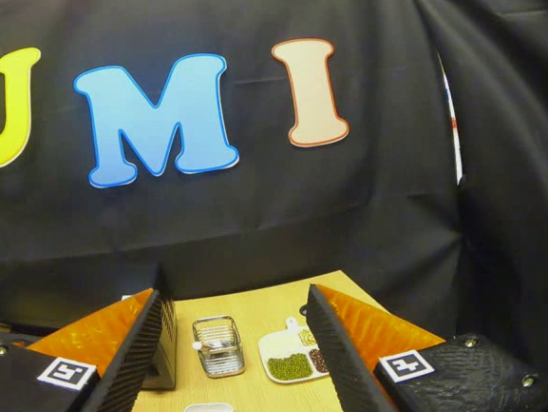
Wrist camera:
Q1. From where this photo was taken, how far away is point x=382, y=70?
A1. 718 millimeters.

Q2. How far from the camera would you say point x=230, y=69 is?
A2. 622 millimeters.

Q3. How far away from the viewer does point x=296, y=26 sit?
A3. 641 millimeters.

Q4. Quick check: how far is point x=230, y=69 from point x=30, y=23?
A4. 540 millimeters.

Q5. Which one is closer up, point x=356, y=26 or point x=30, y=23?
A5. Point x=30, y=23.

